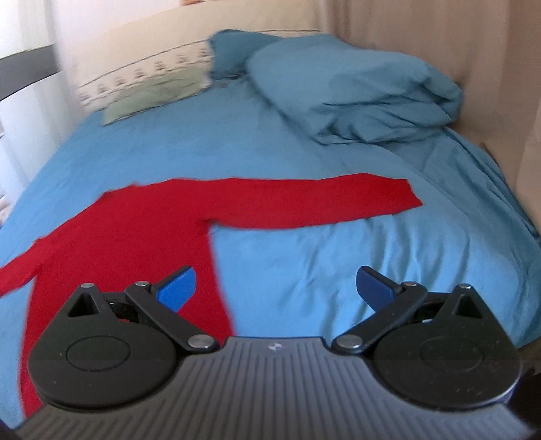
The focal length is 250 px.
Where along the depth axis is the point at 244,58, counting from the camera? 135.0 centimeters.
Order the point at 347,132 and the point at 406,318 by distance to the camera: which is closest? The point at 406,318.
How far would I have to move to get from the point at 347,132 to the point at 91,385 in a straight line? 65.5 centimeters.
